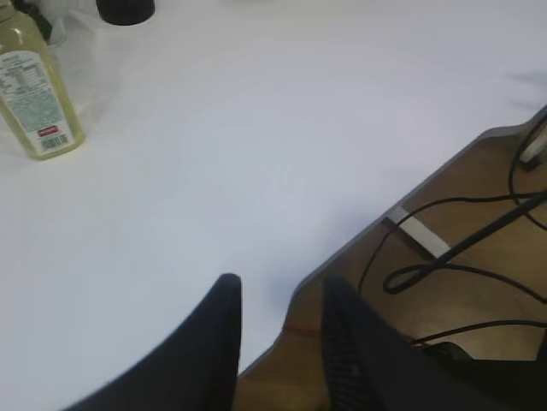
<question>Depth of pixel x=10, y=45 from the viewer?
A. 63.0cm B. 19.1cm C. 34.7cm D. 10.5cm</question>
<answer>C.</answer>
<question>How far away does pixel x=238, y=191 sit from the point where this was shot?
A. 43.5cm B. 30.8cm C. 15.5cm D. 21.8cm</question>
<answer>A.</answer>
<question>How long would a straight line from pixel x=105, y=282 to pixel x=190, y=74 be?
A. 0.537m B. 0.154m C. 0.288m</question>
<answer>C.</answer>
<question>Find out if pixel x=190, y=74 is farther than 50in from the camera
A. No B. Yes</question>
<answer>A.</answer>
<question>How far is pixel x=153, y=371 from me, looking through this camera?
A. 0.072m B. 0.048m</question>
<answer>A.</answer>
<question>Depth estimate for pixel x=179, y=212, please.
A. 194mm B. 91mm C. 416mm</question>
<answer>C.</answer>
